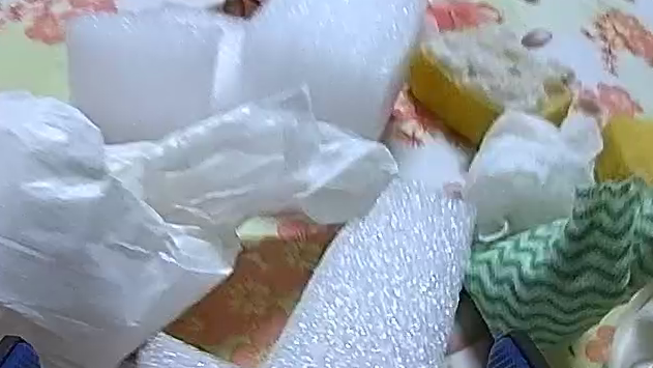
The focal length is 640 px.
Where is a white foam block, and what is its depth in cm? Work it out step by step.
Position in the image: (340, 32)
Edges: (253, 18), (406, 65)
Size in the image = √((406 − 253)² + (65 − 18)²) = 160 px
Real size ≈ 5.3 cm
Depth = focal length × real size / size in the image = 640 × 5.3 / 160 = 21.2 cm
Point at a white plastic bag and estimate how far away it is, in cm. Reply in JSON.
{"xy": [530, 168], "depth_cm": 18.9}
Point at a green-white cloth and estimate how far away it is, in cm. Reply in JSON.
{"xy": [547, 285], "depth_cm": 16.4}
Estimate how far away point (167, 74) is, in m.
0.197
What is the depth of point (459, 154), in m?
0.260
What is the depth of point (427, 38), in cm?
27.2
